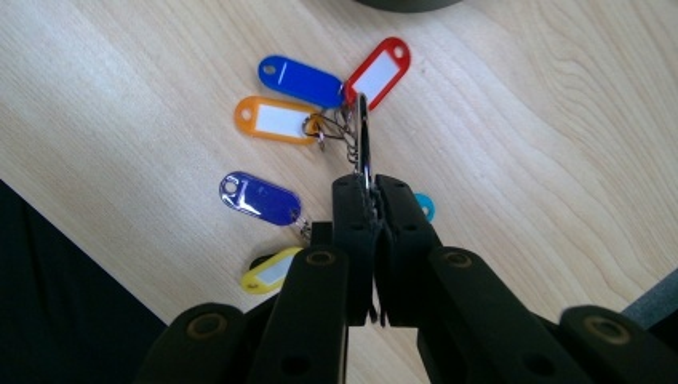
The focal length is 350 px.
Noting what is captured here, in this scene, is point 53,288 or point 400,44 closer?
point 400,44

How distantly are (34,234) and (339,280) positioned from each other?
241mm

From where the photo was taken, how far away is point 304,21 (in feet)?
0.61

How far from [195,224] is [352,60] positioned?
0.13 meters

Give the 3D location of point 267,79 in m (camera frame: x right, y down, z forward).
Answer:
(-0.037, -0.059, 0.182)

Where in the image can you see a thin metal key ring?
[363,135]

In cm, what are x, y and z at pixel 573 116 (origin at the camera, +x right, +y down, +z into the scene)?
(14.6, -4.7, 21.5)

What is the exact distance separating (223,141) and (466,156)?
143mm

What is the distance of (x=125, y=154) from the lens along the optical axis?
0.19m

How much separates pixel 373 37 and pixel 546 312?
21.9cm

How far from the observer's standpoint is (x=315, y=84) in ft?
0.61

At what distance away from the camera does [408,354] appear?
9.41 inches

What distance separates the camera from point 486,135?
0.21 metres

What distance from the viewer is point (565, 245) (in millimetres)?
234

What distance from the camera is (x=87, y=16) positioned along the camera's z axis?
0.17m

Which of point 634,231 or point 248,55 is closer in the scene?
point 248,55

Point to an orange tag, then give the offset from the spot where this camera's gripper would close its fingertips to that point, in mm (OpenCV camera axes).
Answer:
(274, 120), offset (-44, -46, 79)

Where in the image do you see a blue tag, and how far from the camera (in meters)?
(299, 82), 0.184 meters

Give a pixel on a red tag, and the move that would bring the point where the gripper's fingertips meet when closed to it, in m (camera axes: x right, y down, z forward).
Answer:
(379,72), offset (0.014, -0.072, 0.080)

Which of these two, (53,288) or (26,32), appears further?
(53,288)

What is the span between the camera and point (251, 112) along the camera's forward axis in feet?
0.62
